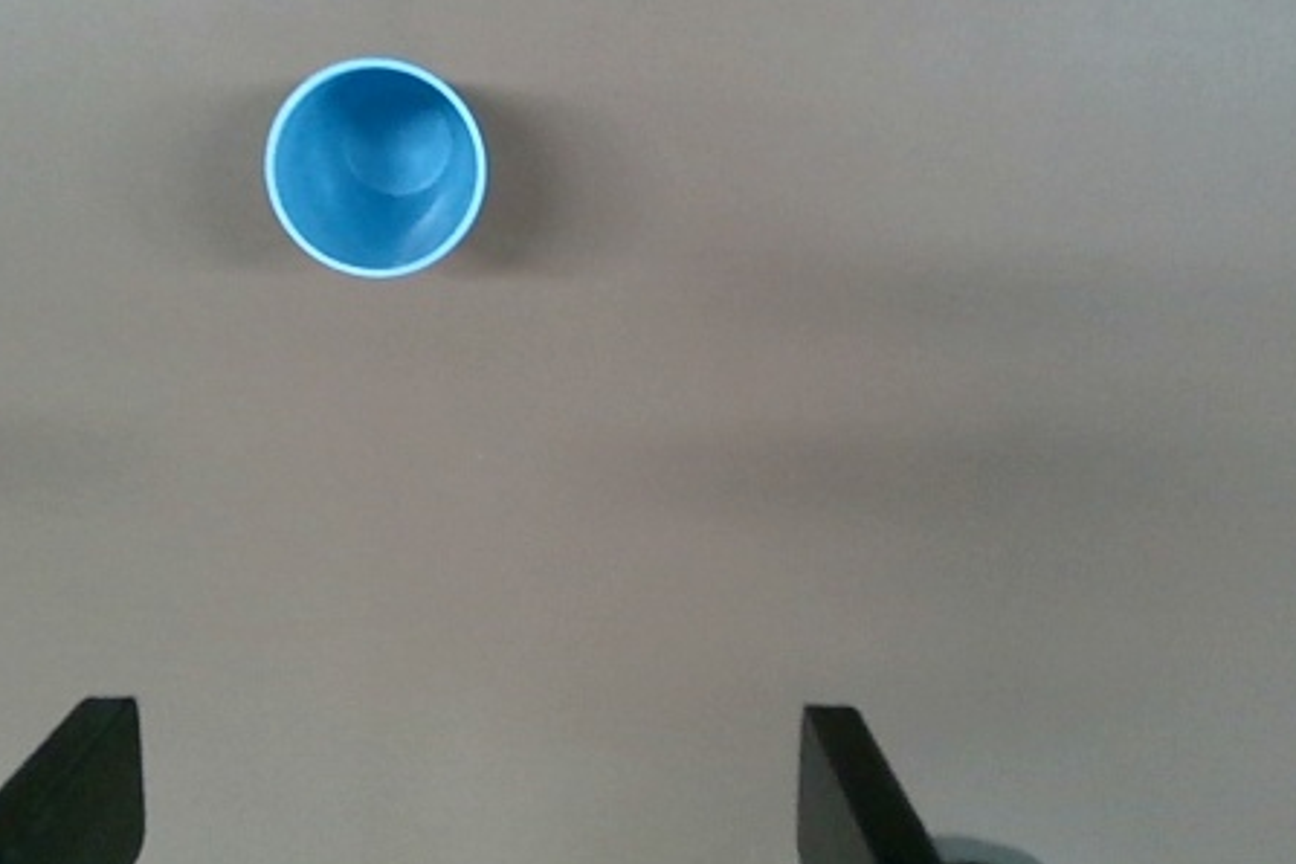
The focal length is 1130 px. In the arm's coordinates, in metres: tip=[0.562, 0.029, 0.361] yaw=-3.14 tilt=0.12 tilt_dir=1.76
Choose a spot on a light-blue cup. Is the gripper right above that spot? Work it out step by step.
Light-blue cup: at (378, 169)
Spot straight below the gripper: (506, 270)
Gap right in the picture ≈ -0.056 m
Gap up in the picture ≈ 0.047 m
Picture right, in the arm's axes = (cos(yaw), sin(yaw)) = (cos(-3.14), sin(-3.14)) = (-1.000, -0.002)
Picture up, in the arm's axes = (-sin(yaw), cos(yaw)) = (0.002, -1.000)
Move = gap right × picture right + gap up × picture up = -0.056 × (-1.000, -0.002) + 0.047 × (0.002, -1.000) = (0.056, -0.047) m
Target = tip + move = (0.562, 0.029) + (0.056, -0.047) = (0.618, -0.018) m
Distance to move = √(0.056² + (-0.047)²) = 0.073 m
Lined up (within 0.02 m)? 0.073 ≥ 0.02, so no
